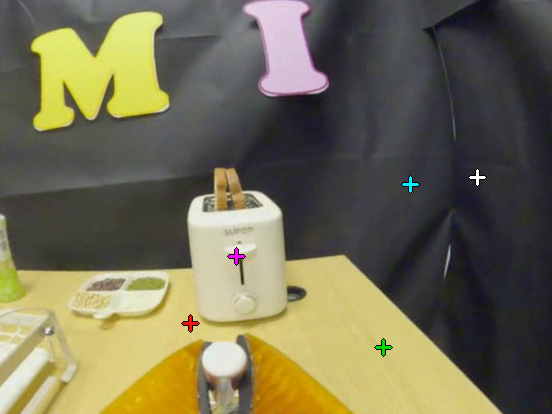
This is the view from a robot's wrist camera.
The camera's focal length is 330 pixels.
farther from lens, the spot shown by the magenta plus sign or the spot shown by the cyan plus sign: The spot shown by the cyan plus sign
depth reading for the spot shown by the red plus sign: 0.408 m
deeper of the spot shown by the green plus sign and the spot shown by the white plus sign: The spot shown by the white plus sign
